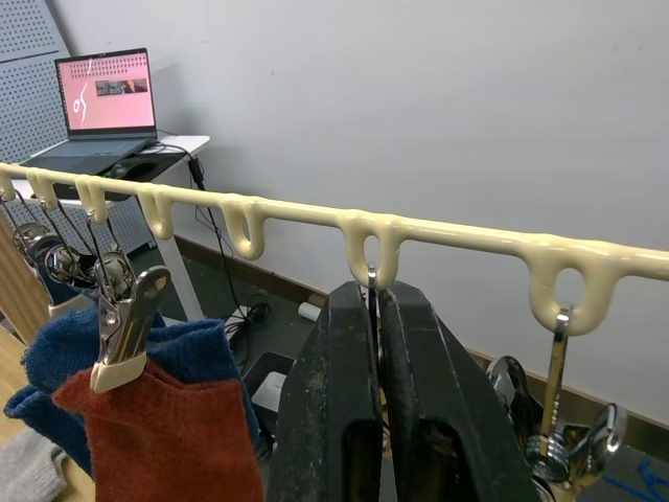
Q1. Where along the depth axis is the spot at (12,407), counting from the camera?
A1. 19.7 centimeters.

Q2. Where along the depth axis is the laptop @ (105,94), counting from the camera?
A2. 107.8 centimeters.

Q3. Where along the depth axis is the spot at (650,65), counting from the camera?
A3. 56.9 centimeters.

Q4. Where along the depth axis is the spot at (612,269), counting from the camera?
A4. 7.6 centimeters.

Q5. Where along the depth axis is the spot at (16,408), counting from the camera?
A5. 19.4 centimeters.

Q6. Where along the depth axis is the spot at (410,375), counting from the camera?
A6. 6.5 centimeters.

